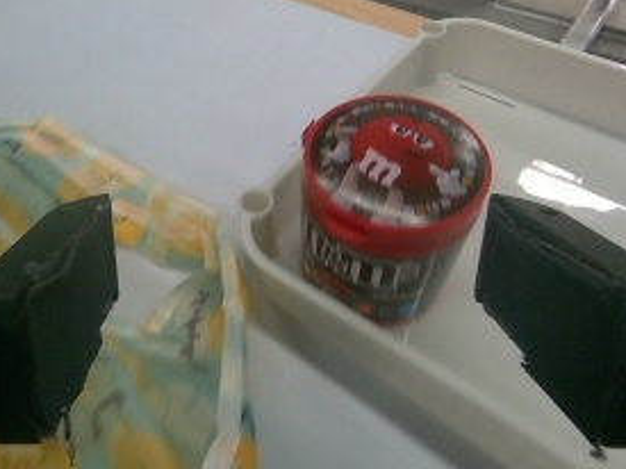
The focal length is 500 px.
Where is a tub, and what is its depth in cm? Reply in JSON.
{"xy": [392, 206], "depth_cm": 15.8}
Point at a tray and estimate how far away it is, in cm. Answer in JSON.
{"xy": [570, 69], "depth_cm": 26.9}
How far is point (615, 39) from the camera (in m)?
1.38
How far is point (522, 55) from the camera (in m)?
0.28
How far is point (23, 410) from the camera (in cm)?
6.6
